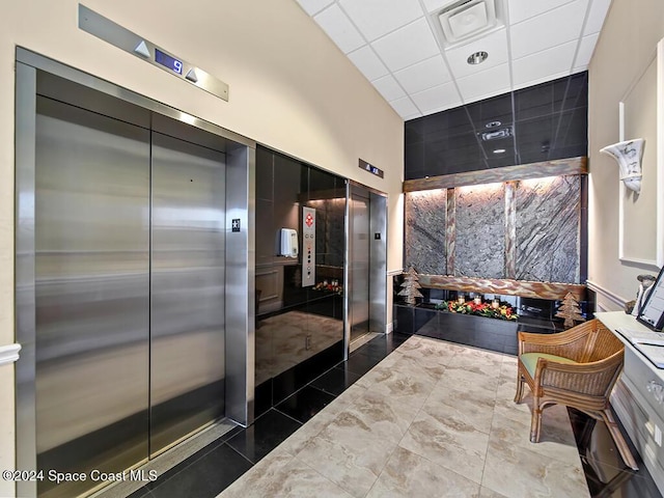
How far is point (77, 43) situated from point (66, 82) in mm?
209

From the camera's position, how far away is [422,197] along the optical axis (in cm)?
507

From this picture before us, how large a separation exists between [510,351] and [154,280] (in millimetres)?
4491

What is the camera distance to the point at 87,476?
1687 millimetres

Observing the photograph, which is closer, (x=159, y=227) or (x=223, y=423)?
(x=159, y=227)

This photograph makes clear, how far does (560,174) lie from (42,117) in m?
5.52

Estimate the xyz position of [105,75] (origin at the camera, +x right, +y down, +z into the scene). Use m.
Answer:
(-1.24, -0.95, 1.47)

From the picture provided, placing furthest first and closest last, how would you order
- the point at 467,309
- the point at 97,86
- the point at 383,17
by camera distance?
1. the point at 467,309
2. the point at 383,17
3. the point at 97,86

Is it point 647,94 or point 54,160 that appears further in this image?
point 647,94

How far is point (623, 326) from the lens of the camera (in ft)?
5.27

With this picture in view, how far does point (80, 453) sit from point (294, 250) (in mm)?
2037

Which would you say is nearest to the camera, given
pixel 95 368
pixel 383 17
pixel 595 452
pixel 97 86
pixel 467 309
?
pixel 97 86

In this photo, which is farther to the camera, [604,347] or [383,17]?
[383,17]

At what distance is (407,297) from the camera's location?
495 centimetres

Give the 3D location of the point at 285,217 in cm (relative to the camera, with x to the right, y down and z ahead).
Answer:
(-48, -33, 277)

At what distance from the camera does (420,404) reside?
2.65 meters

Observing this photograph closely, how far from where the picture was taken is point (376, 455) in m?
2.00

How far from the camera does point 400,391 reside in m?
2.87

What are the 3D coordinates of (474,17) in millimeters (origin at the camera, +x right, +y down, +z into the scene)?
(1506, -2449, 2836)

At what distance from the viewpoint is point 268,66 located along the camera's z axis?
2.43 m

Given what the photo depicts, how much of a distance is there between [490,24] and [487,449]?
4.13 metres

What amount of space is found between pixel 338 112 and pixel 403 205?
7.89 feet

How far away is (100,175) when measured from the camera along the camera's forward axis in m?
1.73
